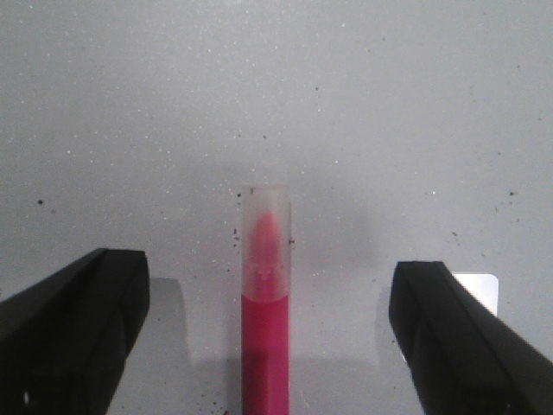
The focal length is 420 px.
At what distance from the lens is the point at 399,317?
104 millimetres

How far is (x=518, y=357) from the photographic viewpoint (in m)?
0.075

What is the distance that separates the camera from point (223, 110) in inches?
5.66

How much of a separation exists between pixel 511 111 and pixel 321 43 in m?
0.068

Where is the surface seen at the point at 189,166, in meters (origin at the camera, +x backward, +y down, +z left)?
(-0.144, -0.007, 0.030)

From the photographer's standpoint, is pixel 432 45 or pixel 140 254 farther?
pixel 432 45

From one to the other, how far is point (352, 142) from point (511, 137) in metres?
0.053

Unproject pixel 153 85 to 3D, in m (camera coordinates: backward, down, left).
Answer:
(-0.143, -0.035, 0.042)

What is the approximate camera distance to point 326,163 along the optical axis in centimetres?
14.5

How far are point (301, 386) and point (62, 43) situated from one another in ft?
0.466

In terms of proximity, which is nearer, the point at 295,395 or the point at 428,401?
the point at 428,401

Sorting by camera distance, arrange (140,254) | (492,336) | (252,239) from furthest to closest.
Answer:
(252,239) → (140,254) → (492,336)

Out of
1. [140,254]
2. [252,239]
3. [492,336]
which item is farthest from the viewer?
[252,239]

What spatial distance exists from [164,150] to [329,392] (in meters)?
0.101

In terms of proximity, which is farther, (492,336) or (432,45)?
(432,45)

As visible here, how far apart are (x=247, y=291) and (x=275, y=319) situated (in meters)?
0.012

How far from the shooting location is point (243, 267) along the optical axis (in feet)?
0.466

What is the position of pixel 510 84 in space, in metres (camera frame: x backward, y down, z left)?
(-0.144, -0.035, -0.079)

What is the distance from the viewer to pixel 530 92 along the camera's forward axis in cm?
14.4

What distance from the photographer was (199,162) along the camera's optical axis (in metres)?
0.144

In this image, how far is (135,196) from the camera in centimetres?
14.5

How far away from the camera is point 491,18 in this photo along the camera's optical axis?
0.469 feet

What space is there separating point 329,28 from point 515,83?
0.065 metres
